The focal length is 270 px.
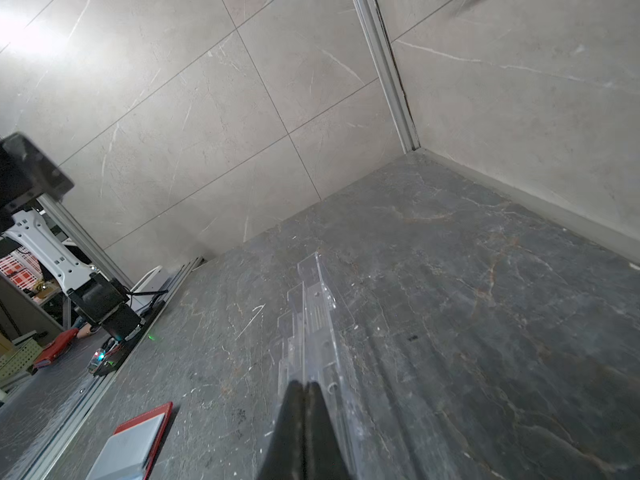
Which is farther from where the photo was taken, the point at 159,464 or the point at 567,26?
the point at 159,464

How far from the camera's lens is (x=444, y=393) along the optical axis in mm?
209

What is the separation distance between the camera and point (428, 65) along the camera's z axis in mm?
494

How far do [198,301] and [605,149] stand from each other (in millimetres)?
646

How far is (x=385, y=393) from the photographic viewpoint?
230mm

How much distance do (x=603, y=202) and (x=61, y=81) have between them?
1.087 m

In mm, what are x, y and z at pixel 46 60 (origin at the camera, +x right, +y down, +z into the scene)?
(-702, -432, 646)

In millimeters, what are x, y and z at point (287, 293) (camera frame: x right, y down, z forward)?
(-54, 81, 431)

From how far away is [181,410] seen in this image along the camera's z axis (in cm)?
33.0

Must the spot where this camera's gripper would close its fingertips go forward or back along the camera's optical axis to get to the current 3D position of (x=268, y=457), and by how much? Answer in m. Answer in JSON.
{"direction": "back", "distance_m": 0.033}

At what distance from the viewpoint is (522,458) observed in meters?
0.163

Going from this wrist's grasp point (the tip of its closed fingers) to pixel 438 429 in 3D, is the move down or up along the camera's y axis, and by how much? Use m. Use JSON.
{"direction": "down", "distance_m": 0.073}

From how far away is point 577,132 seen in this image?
0.267 m

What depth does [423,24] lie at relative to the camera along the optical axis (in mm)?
449

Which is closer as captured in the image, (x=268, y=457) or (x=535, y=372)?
(x=268, y=457)

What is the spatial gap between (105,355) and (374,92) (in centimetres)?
85.0

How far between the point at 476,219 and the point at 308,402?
34.2 cm

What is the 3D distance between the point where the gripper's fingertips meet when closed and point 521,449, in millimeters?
158

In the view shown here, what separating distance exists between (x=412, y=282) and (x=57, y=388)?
0.789 metres

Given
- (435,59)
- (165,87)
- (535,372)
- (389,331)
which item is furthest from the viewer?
(165,87)

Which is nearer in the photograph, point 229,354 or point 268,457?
point 268,457

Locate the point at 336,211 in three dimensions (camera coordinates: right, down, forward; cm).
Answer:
(3.4, -6.1, 61.0)

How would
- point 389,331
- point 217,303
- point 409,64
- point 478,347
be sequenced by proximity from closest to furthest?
point 478,347
point 389,331
point 217,303
point 409,64

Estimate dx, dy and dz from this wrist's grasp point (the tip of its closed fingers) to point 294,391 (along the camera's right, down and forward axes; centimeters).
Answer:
(-0.2, -0.5, -0.8)

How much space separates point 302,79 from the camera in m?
0.684

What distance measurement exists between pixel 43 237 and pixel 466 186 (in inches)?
29.73

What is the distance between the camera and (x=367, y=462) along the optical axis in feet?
0.644
